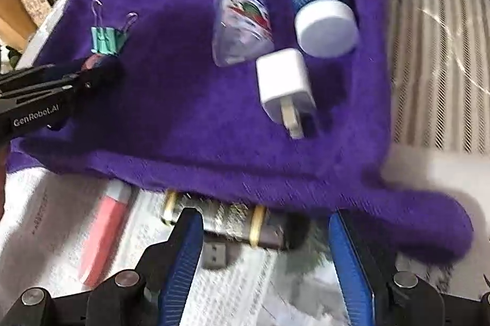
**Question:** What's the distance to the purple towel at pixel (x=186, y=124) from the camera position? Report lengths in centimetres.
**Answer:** Approx. 21.0 cm

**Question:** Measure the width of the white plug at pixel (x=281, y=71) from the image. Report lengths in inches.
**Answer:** Approx. 1.0 in

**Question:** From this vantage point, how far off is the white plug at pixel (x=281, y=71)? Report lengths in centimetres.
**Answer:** Approx. 16.9 cm

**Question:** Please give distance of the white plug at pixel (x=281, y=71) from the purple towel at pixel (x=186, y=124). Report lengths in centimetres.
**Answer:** Approx. 7.7 cm

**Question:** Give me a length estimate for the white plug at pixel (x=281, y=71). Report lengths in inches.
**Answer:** Approx. 1.9 in

